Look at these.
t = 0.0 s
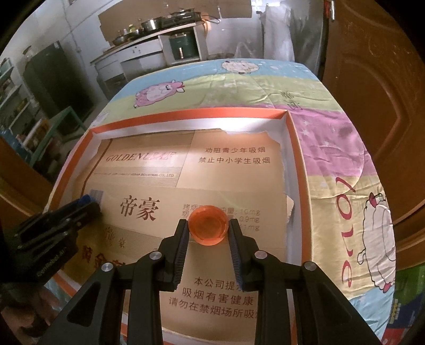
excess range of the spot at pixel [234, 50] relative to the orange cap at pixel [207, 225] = 124.2 cm
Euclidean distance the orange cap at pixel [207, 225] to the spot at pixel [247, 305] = 7.2 cm
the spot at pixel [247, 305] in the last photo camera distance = 9.7 cm
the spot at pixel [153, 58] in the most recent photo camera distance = 133.1 cm
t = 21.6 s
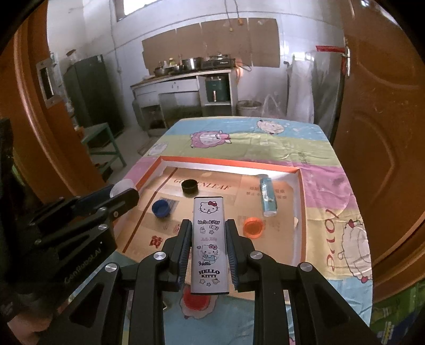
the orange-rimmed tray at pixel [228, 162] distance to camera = 31.4 cm
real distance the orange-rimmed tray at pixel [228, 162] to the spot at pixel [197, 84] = 146.1 cm
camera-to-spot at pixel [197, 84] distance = 142.9 cm
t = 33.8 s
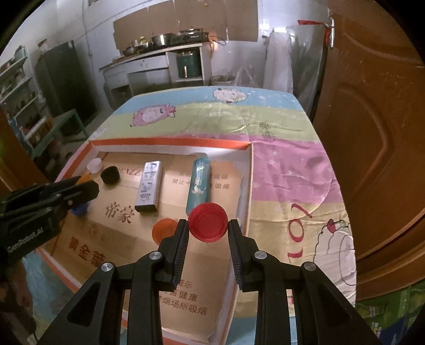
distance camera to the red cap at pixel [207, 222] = 11.6 cm
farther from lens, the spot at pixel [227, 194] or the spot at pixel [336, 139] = the spot at pixel [336, 139]
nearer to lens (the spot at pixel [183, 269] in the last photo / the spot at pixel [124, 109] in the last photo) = the spot at pixel [183, 269] in the last photo
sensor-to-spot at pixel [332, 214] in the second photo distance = 22.3 cm
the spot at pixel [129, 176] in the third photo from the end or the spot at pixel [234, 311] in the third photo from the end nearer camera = the spot at pixel [234, 311] in the third photo from the end
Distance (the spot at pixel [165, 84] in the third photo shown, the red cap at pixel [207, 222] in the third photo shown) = 193.1 cm
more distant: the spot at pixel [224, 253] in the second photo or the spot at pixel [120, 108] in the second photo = the spot at pixel [120, 108] in the second photo
